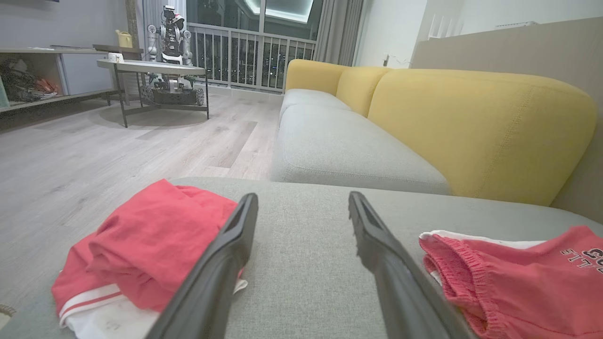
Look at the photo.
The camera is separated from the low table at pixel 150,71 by 1.57 m.
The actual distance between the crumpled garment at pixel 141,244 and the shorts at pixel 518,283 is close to 0.36 m.
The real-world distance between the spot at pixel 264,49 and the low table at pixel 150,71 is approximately 1.94 m.
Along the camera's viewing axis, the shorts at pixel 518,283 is 0.22 m out.
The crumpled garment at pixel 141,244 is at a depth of 0.20 m.
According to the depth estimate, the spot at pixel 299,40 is 3.13 m from the camera.
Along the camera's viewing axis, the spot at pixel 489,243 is 0.27 m out.
